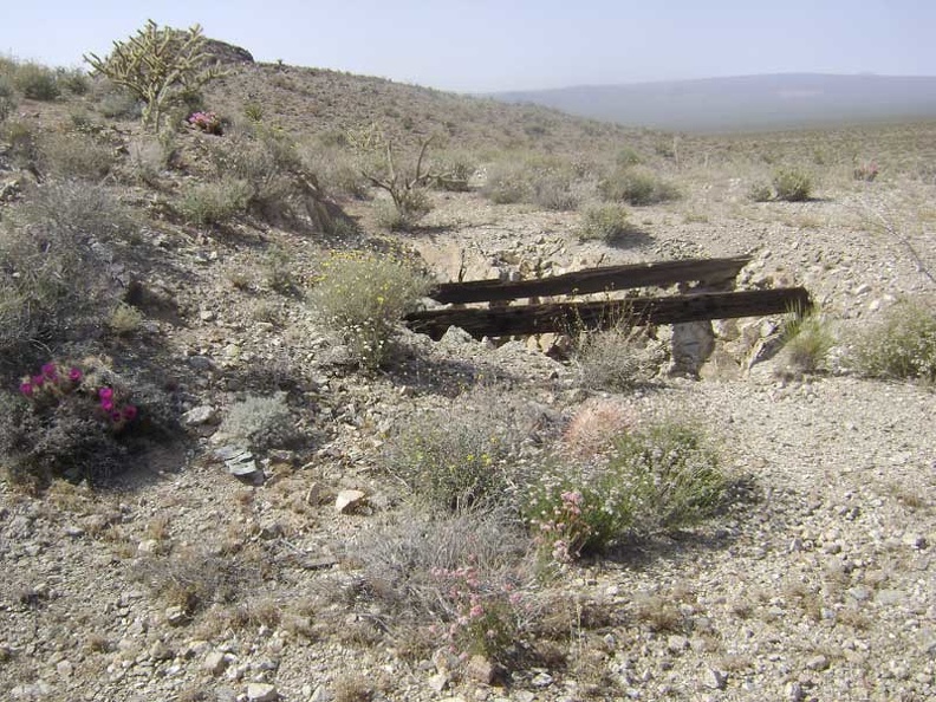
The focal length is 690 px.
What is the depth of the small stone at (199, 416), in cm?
452.0
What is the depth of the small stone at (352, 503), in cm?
390.0
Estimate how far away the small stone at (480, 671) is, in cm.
276.6
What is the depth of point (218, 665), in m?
2.820
